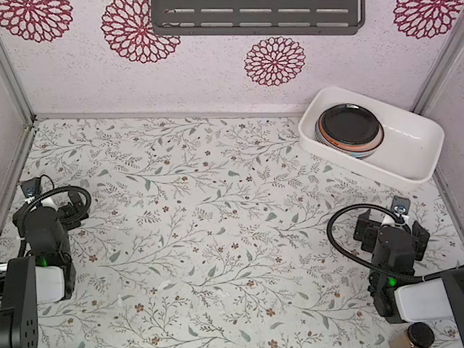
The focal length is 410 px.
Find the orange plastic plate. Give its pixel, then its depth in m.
(379, 137), 1.119 m
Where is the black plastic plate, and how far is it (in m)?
(349, 123), 1.139 m
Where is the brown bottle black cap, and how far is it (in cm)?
(421, 336), 73.5 cm
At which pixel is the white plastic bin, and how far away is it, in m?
(412, 148), 1.161 m
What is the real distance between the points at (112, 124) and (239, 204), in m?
0.462
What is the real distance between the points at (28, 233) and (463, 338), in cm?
65.5
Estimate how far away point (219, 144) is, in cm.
118.0
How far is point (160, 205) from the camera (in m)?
1.044
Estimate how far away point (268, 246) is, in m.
0.968
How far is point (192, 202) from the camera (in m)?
1.055
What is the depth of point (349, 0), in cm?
96.3
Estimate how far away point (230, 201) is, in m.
1.051
